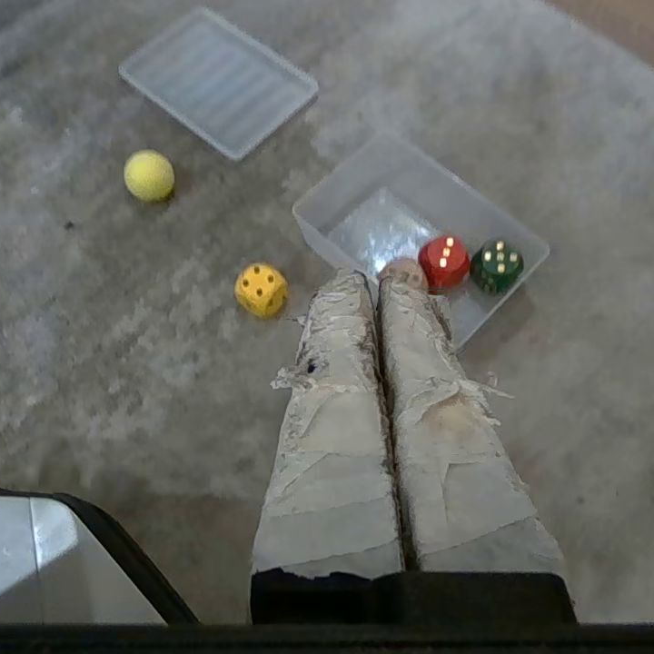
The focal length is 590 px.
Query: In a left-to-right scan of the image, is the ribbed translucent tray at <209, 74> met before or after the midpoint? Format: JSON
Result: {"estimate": "before"}
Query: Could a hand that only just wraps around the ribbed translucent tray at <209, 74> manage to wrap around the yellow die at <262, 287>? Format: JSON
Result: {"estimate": "yes"}
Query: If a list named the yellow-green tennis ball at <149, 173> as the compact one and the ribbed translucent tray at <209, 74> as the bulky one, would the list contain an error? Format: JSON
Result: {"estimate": "no"}
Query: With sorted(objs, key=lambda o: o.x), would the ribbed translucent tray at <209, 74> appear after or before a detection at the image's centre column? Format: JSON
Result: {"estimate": "before"}
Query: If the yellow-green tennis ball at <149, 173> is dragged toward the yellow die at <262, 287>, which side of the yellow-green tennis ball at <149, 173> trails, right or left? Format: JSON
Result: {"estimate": "left"}
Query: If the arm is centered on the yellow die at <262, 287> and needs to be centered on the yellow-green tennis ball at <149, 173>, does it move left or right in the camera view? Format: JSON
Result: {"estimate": "left"}
